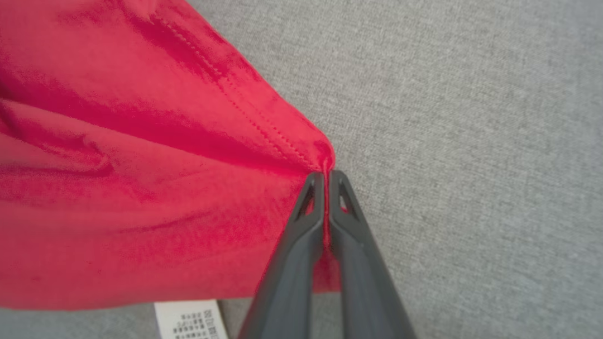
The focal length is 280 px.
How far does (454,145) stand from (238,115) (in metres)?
0.092

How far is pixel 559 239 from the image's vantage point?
10.2cm

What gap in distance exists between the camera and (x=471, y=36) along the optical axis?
123 mm

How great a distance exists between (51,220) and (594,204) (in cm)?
22.8

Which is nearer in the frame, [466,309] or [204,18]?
[466,309]

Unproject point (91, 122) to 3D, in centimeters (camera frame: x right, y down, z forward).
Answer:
(-9.4, -2.1, 12.4)

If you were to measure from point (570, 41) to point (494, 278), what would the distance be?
0.394 feet

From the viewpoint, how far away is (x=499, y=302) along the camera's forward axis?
3.96 inches

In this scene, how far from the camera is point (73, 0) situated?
0.133 meters

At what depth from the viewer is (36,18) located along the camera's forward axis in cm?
13.5

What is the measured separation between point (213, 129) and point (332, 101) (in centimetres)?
5.2

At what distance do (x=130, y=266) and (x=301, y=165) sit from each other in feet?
0.266

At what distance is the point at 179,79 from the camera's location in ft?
0.411

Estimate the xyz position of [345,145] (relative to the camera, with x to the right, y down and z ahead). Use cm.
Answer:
(1.9, -1.0, 11.6)

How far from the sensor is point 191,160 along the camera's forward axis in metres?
0.118

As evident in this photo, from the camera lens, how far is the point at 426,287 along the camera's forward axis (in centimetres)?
10.4

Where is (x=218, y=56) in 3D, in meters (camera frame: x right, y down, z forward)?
(-0.038, -0.052, 0.125)

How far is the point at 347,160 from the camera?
0.375 ft

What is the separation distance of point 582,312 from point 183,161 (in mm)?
169
